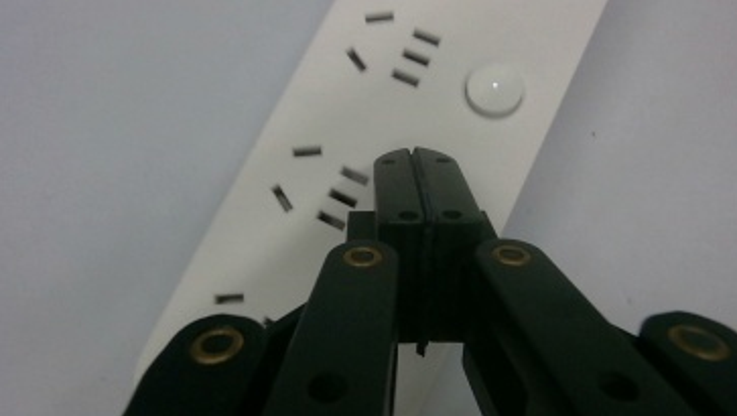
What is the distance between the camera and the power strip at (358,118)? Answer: 11.5 centimetres
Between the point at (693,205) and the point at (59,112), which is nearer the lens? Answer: The point at (693,205)
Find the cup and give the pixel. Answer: I can't tell, because I don't see any cup.
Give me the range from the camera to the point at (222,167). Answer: 15.2 centimetres
